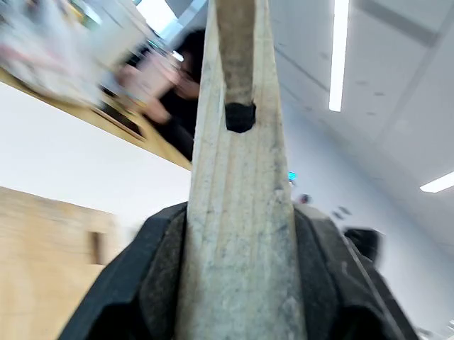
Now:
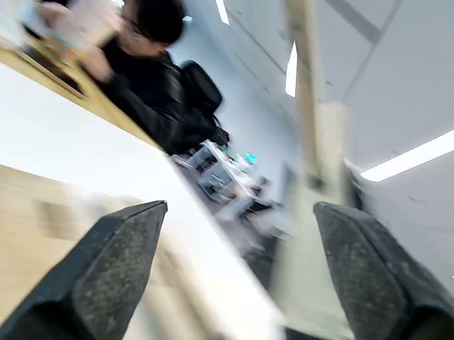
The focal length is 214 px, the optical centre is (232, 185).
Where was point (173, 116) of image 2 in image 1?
hidden
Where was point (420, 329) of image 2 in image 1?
on the gripper
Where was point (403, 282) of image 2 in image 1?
on the gripper
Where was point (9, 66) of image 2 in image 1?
[85, 120]
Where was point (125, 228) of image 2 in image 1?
on the gripper
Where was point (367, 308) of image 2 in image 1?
on the gripper
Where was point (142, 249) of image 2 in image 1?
on the gripper
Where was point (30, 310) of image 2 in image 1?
on the gripper
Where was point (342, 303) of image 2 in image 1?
on the gripper
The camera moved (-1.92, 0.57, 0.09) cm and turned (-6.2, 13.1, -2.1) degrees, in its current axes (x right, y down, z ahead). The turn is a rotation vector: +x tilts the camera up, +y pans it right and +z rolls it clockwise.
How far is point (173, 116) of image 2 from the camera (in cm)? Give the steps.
In image 1: hidden, so can't triangulate
Estimated depth ≈ 82.7 cm
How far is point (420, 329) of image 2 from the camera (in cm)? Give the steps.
In image 1: it moves with the camera, so can't triangulate
Estimated depth ≈ 4.8 cm
